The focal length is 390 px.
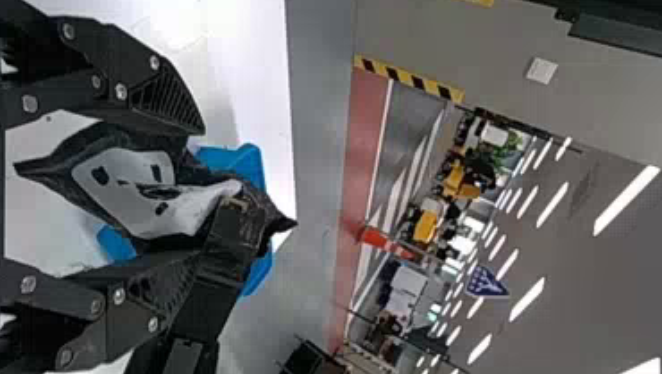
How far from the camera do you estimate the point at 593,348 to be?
3558 millimetres

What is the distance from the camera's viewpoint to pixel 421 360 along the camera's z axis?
7.18 metres

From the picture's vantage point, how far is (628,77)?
1.95 metres

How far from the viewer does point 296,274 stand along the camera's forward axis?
3.58 m

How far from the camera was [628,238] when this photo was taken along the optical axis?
3897mm

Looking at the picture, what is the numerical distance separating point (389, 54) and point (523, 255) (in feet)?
16.20

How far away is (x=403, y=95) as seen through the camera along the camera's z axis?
4.30 meters

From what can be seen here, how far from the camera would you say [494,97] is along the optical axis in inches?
93.46

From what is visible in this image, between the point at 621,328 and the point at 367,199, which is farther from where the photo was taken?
the point at 367,199

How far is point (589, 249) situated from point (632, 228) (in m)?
0.63

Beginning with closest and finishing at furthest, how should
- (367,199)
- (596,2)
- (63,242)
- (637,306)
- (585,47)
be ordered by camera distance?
1. (63,242)
2. (596,2)
3. (585,47)
4. (637,306)
5. (367,199)

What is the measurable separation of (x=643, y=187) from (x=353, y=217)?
3.12 m

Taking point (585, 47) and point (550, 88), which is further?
point (550, 88)

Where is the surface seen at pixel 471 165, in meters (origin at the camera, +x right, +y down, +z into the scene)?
(3.398, -0.518, 9.381)

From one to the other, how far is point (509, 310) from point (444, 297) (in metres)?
2.48

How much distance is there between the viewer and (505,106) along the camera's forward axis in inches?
93.29

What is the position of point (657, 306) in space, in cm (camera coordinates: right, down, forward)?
(264.5, 97.4, 309.9)
